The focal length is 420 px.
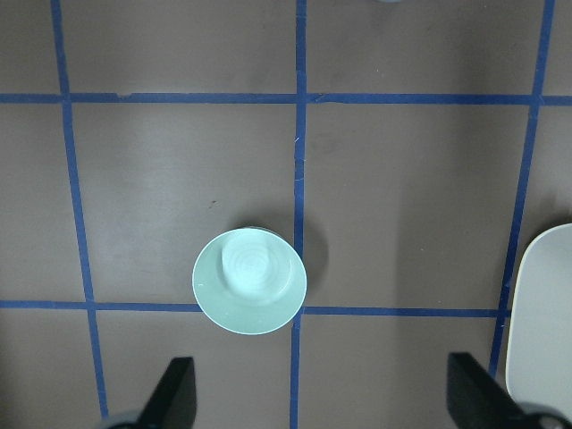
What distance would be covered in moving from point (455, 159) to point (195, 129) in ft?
0.889

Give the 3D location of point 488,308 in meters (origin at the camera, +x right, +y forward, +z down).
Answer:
(0.231, 0.476, 0.107)

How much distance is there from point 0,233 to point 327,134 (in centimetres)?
37.9

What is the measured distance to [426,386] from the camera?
50.6cm

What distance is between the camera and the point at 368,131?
0.425 metres

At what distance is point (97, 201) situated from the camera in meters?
0.451

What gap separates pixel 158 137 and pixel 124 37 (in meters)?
0.099

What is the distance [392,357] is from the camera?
49.6 centimetres

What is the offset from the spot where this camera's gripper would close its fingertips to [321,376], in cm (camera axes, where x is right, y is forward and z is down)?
(2.9, 34.4, 13.8)

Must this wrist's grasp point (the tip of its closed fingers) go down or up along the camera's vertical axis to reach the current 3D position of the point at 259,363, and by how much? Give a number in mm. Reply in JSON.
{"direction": "down", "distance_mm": 121}

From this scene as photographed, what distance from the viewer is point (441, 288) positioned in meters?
0.470

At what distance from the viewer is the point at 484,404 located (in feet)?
0.385

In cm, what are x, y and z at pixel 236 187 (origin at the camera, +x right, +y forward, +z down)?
(-5.4, 44.4, -3.1)

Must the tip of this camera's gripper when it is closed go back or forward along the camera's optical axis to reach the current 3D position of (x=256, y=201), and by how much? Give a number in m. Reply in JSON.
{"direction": "forward", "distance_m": 0.287}

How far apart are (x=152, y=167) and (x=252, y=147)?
0.358 feet

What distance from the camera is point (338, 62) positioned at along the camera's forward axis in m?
0.407

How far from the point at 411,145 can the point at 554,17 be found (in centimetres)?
17.5

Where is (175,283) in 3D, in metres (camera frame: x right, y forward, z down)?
(-0.128, 0.476, 0.078)

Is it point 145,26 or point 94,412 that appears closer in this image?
point 145,26

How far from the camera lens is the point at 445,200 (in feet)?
1.452

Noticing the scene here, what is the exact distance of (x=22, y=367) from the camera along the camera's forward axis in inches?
20.13

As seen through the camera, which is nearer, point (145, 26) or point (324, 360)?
point (145, 26)

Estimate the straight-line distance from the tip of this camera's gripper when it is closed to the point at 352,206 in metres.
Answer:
0.300

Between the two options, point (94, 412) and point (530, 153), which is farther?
point (94, 412)

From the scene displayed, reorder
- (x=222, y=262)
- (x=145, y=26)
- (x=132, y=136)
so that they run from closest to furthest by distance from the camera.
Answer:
(x=145, y=26) → (x=132, y=136) → (x=222, y=262)

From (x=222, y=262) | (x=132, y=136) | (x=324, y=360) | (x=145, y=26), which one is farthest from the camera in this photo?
(x=324, y=360)

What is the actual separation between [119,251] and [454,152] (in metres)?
0.378
